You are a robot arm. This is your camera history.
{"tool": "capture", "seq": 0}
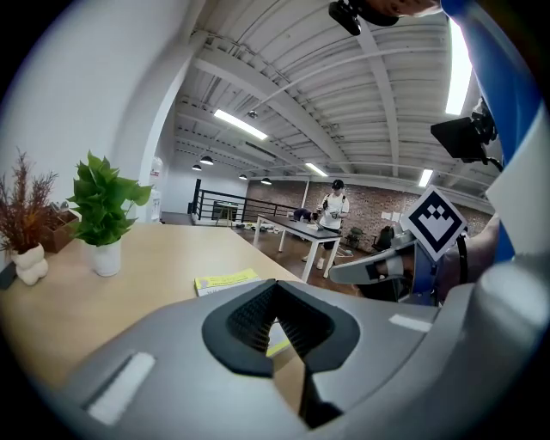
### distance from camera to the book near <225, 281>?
~1.1 ft

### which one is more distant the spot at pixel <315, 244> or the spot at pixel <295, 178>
the spot at pixel <295, 178>

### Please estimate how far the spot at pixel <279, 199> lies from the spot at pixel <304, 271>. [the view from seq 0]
~16.0 ft

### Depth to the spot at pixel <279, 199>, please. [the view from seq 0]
~20.1 ft

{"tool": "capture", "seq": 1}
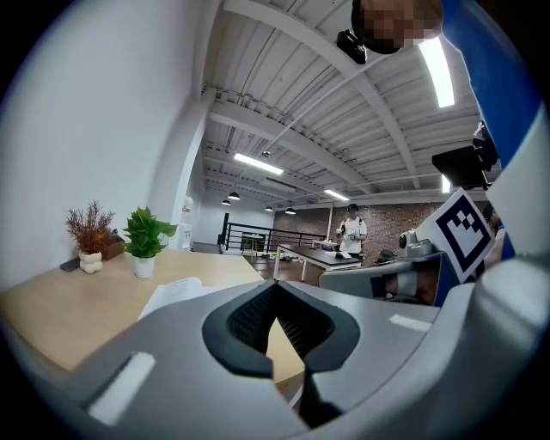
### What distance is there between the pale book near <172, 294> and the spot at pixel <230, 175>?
~18.3 ft

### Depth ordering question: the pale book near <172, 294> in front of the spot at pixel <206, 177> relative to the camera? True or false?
true

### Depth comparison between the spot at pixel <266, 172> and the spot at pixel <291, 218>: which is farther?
the spot at pixel <291, 218>

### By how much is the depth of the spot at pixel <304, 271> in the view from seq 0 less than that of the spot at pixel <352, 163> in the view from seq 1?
5.1 ft

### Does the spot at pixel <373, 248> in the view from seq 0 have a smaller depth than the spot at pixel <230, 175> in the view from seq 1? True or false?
true

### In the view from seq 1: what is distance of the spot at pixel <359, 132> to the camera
~6.3 ft

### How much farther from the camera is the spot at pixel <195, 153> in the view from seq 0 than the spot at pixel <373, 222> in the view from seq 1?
3.4 ft

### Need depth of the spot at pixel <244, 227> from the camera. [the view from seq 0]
~13.6 ft

